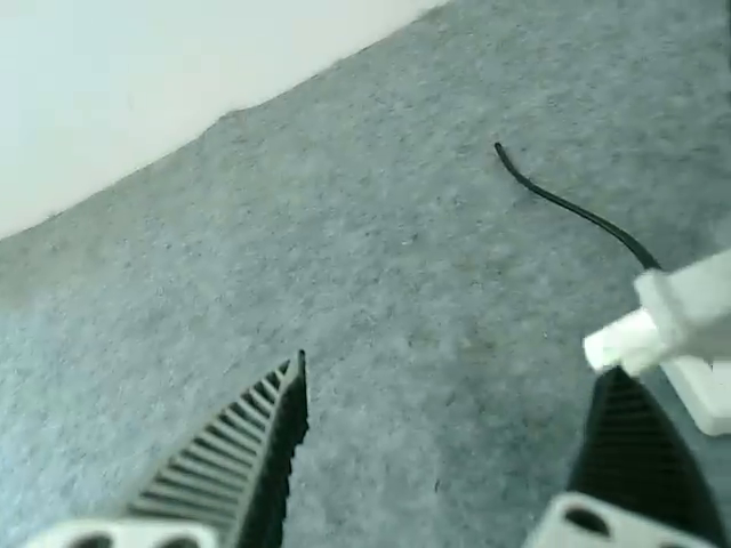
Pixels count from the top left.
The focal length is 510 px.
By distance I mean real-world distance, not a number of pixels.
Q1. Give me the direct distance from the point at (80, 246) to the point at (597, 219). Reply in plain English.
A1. Around 38.7 cm.

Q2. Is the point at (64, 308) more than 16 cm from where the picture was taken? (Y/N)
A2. Y.

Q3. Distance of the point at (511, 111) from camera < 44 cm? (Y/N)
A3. Y.

